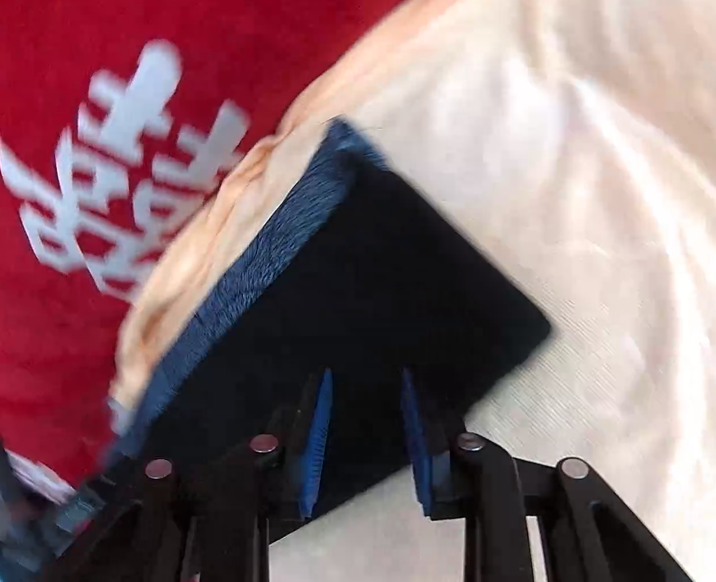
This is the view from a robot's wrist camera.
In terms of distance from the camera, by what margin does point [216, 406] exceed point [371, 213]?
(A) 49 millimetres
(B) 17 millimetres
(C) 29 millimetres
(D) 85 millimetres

A

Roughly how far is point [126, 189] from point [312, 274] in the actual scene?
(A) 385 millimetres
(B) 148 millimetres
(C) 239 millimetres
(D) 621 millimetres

B

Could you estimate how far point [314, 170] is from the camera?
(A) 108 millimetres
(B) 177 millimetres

B

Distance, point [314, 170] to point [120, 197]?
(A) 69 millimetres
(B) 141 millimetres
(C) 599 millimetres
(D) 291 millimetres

B

